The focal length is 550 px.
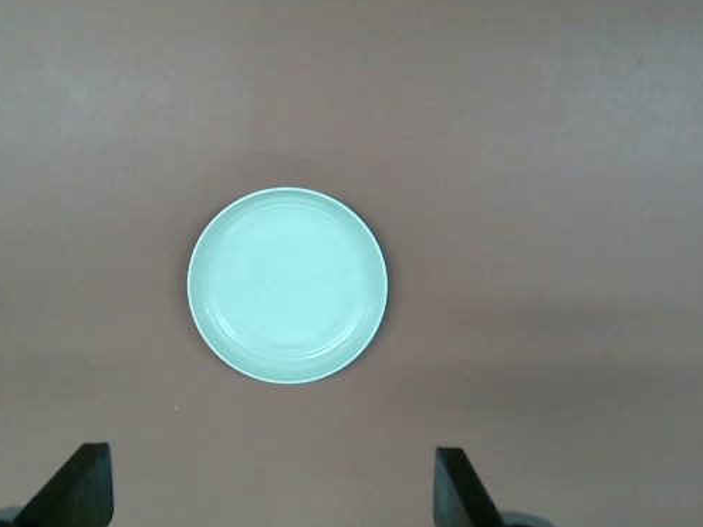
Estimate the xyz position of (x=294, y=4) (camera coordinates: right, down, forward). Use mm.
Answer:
(-55, -251, 527)

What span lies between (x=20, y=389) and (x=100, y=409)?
0.295 feet

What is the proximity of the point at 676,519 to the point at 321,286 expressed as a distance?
47.1 cm

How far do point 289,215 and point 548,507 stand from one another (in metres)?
0.43

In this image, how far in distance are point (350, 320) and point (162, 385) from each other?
21.5 cm

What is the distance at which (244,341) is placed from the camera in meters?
0.57

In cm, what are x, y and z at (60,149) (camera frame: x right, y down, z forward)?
(-29.7, -11.6, 53.8)

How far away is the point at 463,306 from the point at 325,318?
0.472 feet

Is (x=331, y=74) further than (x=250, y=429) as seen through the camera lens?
No

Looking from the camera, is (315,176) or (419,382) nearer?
(315,176)

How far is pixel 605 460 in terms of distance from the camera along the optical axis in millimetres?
614

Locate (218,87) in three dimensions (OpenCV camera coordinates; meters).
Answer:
(-0.133, -0.175, 0.536)

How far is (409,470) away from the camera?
0.61 metres

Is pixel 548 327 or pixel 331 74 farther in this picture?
pixel 548 327

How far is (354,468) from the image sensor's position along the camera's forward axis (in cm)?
60.4

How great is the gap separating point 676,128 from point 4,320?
72.1 cm

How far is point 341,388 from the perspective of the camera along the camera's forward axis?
590mm

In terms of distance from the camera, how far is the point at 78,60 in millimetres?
525

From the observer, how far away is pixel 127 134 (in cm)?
53.9

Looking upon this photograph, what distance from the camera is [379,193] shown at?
56.0cm

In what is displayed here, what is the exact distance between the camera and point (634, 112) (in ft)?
1.83
